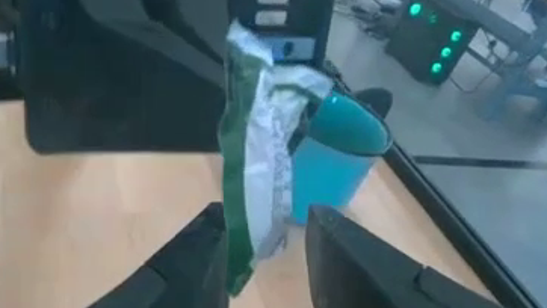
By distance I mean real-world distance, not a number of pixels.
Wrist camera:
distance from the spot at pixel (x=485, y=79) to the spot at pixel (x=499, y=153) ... 75.7 centimeters
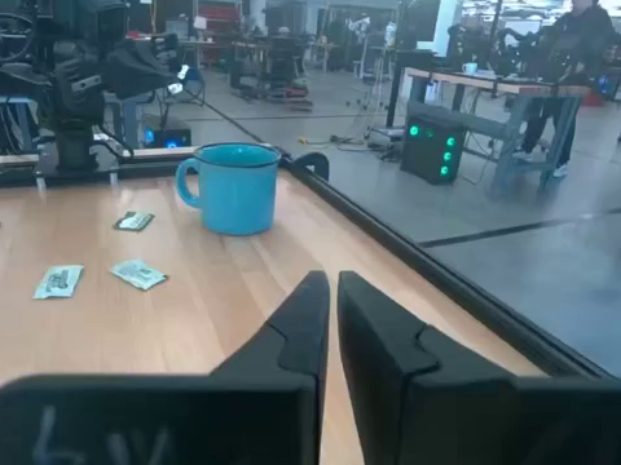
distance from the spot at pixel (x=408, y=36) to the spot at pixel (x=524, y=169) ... 155.7 centimeters
